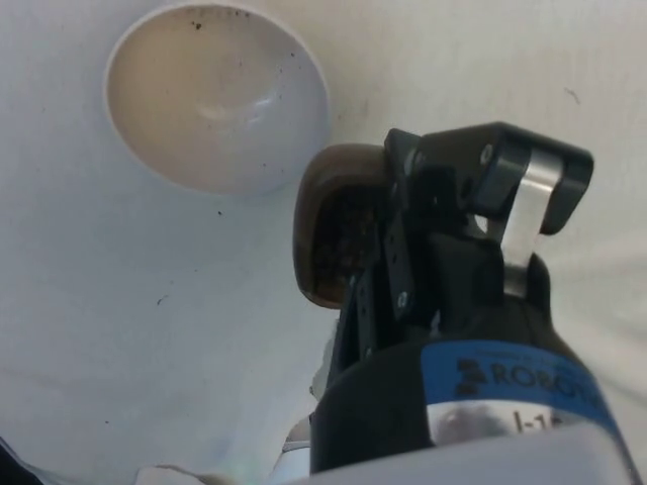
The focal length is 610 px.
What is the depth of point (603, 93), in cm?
39.1
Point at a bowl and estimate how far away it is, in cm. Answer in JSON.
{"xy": [216, 93], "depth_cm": 37.3}
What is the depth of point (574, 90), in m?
0.388
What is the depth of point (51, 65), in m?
0.367
